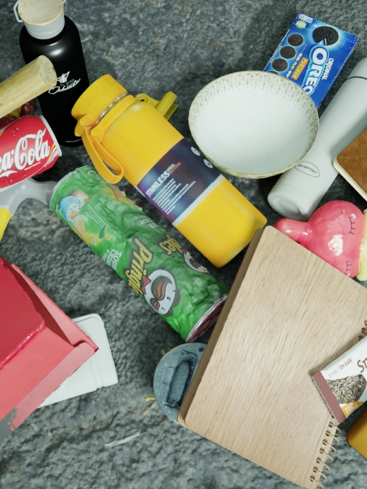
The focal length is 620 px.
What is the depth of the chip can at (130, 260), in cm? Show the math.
Edge pixels: (63, 177), (214, 321)
Physical span across the line of sight ≈ 22.6 cm
Span in the image = √((214 - 63)² + (321 - 177)²) = 209 px
Depth = focal length × physical span / span in the image = 620 × 22.6 / 209 = 67.0 cm
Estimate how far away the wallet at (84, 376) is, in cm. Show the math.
Edge pixels: (39, 405), (117, 382)
Physical span across the line of sight ≈ 8.6 cm
Span in the image = √((117 - 39)² + (405 - 382)²) = 81 px
Depth = focal length × physical span / span in the image = 620 × 8.6 / 81 = 65.8 cm
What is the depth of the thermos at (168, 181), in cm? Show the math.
Edge pixels: (81, 93), (240, 252)
Physical span across the line of sight ≈ 23.9 cm
Span in the image = √((240 - 81)² + (252 - 93)²) = 225 px
Depth = focal length × physical span / span in the image = 620 × 23.9 / 225 = 65.9 cm
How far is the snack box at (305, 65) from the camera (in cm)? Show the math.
Edge pixels: (357, 37), (314, 104)
Physical span across the line of sight ≈ 9.9 cm
Span in the image = √((357 - 314)² + (104 - 37)²) = 80 px
Depth = focal length × physical span / span in the image = 620 × 9.9 / 80 = 76.7 cm
